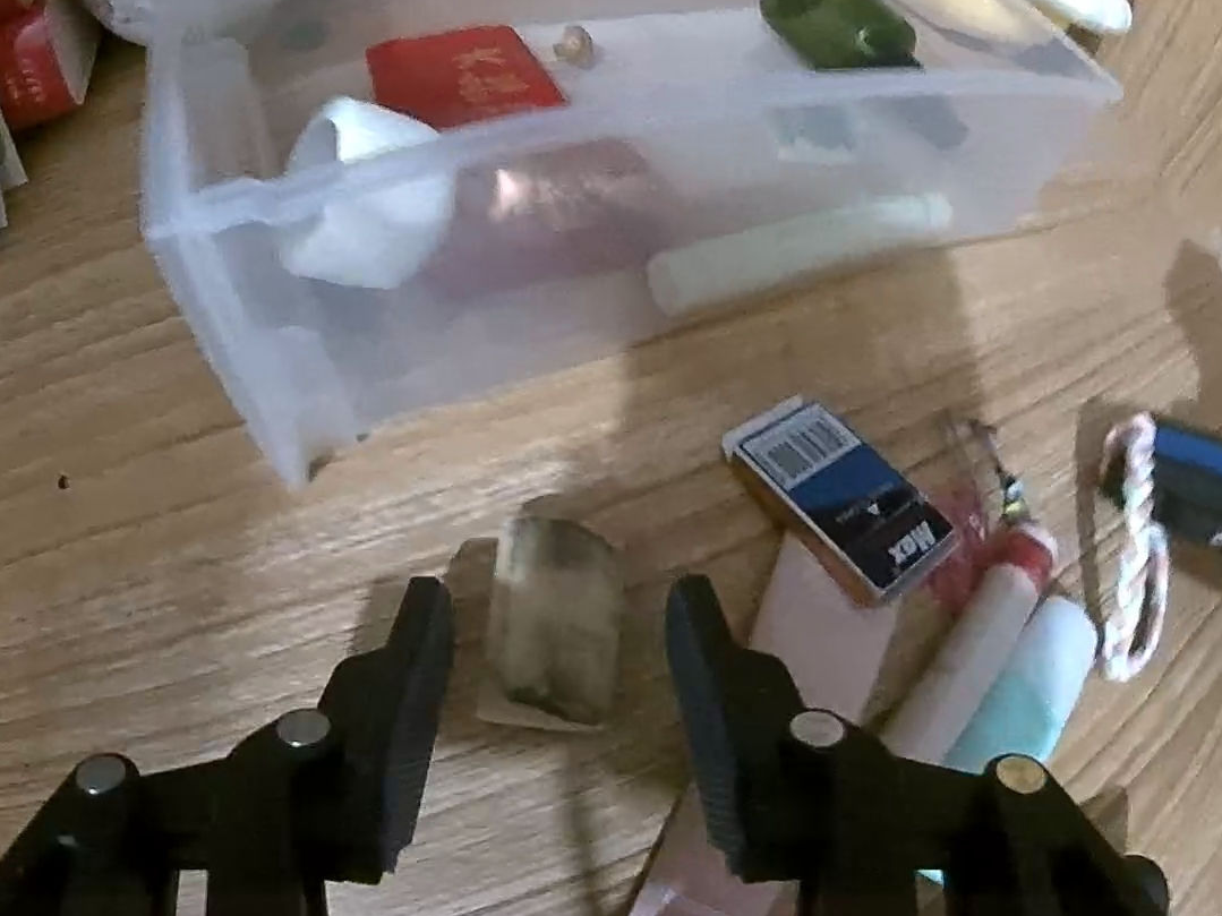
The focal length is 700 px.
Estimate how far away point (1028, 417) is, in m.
0.170
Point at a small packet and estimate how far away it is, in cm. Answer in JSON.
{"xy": [557, 636], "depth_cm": 12.0}
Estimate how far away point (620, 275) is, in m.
0.136
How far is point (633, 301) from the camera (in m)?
0.150
